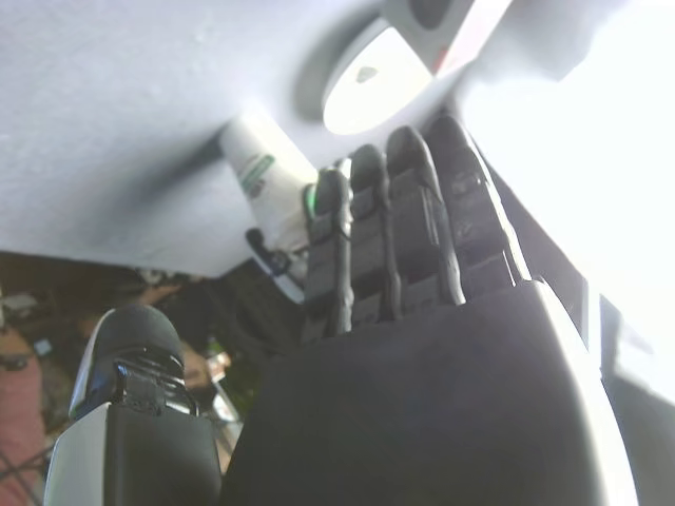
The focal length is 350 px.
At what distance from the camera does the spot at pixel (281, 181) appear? about 33 cm
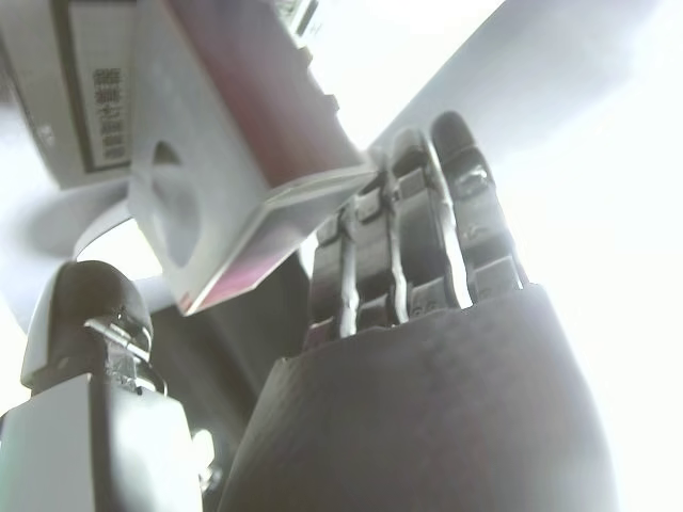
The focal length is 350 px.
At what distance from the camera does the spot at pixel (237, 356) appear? about 85 cm
